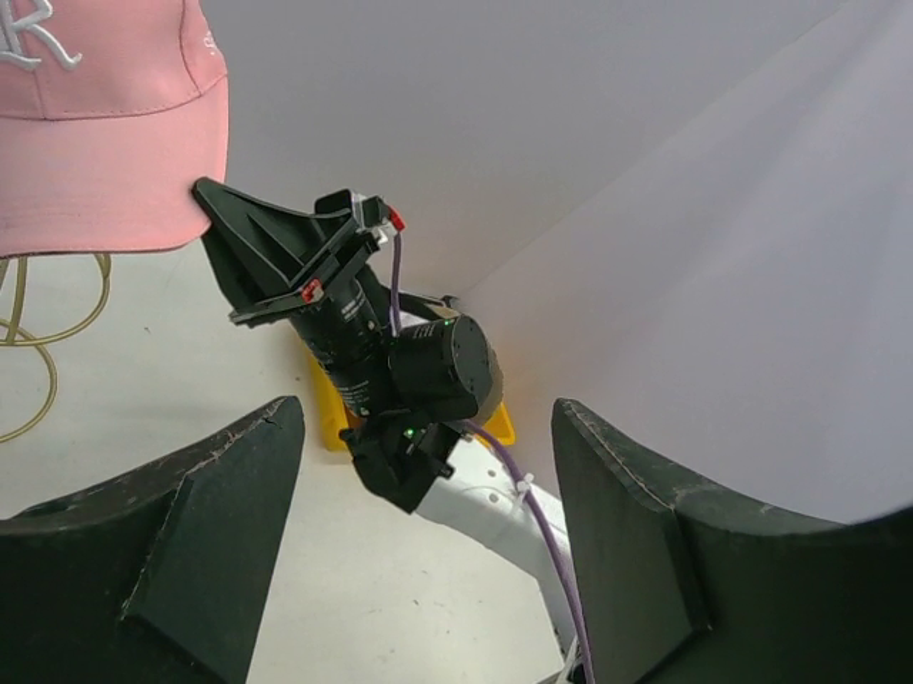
Q1. Quick check: fingertips to the pink cap, along the approach axis, how far (cm)? Digits only.
A1. 19.7

Q2. lateral offset of the pink cap from the gripper fingers (cm)?
A2. left by 16.3

